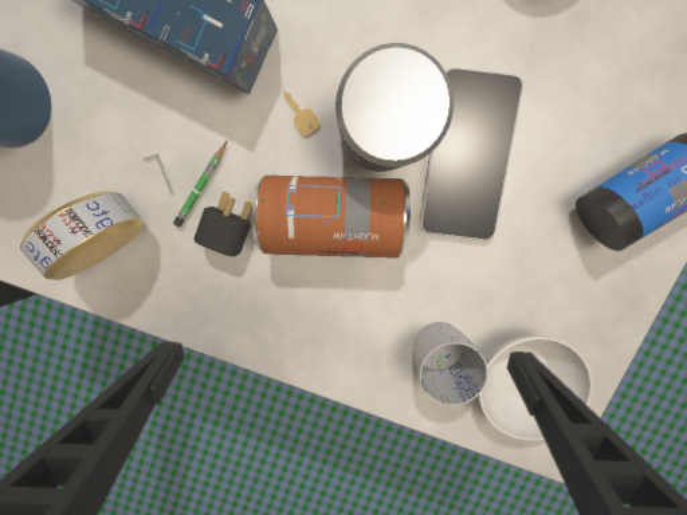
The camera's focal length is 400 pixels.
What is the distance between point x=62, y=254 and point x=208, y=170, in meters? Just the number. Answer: 0.130
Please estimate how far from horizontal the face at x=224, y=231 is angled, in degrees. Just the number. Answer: 2
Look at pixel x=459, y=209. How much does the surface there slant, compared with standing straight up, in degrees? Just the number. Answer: 90
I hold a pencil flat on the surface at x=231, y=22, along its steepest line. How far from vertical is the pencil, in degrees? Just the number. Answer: 90
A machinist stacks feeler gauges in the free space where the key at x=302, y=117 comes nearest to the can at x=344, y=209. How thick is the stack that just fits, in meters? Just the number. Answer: 0.042
